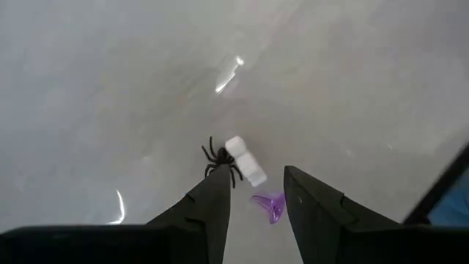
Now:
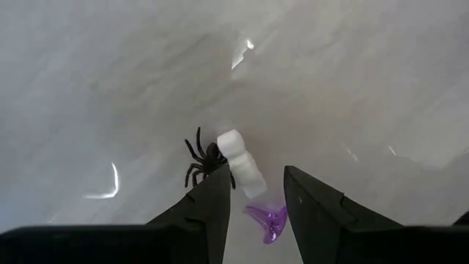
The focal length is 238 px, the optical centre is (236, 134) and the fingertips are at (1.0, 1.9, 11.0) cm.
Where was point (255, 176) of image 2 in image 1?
[257, 169]
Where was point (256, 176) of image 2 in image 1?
[257, 169]
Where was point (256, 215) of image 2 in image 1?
[260, 202]
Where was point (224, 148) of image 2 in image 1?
[231, 150]
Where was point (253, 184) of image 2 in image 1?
[256, 175]
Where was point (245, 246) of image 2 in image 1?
[254, 228]
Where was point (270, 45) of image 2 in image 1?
[255, 66]
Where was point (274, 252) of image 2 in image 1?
[278, 232]
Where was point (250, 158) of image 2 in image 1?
[251, 156]
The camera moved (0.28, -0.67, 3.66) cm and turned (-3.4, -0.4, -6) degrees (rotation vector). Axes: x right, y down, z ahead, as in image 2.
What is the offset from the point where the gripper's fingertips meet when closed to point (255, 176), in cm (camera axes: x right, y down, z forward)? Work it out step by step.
Same point in image 1: (257, 169)
Lens distortion: small
With the camera's turn undone = (257, 169) rotated by (3.4, 0.4, 6) degrees = (256, 157)
Parallax in y = 157 - 176 = -19 px
Pixels from centre = 157 - 134 = 23 px
Depth = (focal length * move down - pixels from centre * move ahead) / parallax = (238 * (-0.67) - 23 * 3.66) / (-19) = (-159.46 - 84.18) / (-19) = -243.64 / (-19) = 12.8 cm
Right of the camera = (x - centre x) * depth / focal length = (255 - 236) * 12.8 / 238 = 1.0 cm
Down from the camera = (y - centre y) * depth / focal length = (176 - 134) * 12.8 / 238 = 2.3 cm
Offset = (right, down, depth) - fingertips = (1.0, 2.3, 12.8) - (1.0, 1.9, 11.0) = (0.0, 0.4, 1.8) cm
Is that point where the fingertips would close? no
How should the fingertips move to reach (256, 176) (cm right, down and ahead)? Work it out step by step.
Same point in image 1: (257, 169)
Lens distortion: small
With the camera's turn undone = (257, 169) rotated by (3.4, 0.4, 6) degrees = (256, 157)
Parallax in y = 157 - 176 = -19 px
Pixels from centre = 157 - 134 = 23 px
Depth = (focal length * move down - pixels from centre * move ahead) / parallax = (238 * (-0.67) - 23 * 3.66) / (-19) = (-159.46 - 84.18) / (-19) = -243.64 / (-19) = 12.8 cm
Right of the camera = (x - centre x) * depth / focal length = (256 - 236) * 12.8 / 238 = 1.1 cm
Down from the camera = (y - centre y) * depth / focal length = (176 - 134) * 12.8 / 238 = 2.3 cm
Offset = (right, down, depth) - fingertips = (1.1, 2.3, 12.8) - (1.0, 1.9, 11.0) = (0.1, 0.4, 1.8) cm
Is that point where the fingertips would close? no
